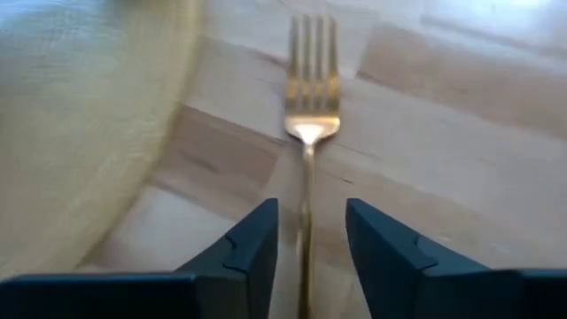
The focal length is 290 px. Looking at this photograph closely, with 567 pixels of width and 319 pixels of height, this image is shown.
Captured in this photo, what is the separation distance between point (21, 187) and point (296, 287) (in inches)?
5.54

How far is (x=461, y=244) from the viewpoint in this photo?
11.2 centimetres

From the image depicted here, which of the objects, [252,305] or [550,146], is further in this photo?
[550,146]

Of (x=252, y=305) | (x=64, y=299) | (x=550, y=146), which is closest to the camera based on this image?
(x=64, y=299)

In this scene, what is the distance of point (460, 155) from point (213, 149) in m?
0.110

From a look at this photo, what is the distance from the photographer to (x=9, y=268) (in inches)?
4.99

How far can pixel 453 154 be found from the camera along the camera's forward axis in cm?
12.3

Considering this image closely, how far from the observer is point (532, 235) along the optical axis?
110 mm

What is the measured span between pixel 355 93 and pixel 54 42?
0.176m

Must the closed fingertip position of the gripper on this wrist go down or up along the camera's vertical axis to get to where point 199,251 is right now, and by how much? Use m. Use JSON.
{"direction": "down", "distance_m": 0.020}

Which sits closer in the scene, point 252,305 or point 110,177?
point 252,305

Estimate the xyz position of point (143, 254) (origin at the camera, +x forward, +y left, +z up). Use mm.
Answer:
(125, 63, -41)

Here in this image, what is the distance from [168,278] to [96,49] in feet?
0.578

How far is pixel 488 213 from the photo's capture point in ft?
0.375

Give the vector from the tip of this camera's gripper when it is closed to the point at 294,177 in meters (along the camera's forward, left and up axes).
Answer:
(0.019, 0.008, 0.011)

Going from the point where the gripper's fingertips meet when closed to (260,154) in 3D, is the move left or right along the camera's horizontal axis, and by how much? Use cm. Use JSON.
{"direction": "left", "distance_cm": 2.3}

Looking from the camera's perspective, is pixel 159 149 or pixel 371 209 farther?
pixel 159 149

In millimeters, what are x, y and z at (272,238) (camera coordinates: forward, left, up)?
(85, 5, -23)

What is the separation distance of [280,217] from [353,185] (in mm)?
34

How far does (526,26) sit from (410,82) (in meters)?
0.065

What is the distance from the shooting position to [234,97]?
0.474ft

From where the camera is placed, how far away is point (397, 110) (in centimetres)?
13.2

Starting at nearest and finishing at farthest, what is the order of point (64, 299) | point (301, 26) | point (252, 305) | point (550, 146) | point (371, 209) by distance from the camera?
point (64, 299)
point (252, 305)
point (371, 209)
point (550, 146)
point (301, 26)

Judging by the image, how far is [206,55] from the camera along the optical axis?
15.5 cm

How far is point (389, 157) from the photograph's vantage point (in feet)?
0.413

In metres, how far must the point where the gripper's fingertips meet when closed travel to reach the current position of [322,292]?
0.033

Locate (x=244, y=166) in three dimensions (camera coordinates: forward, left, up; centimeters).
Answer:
(13.2, 2.0, -0.2)
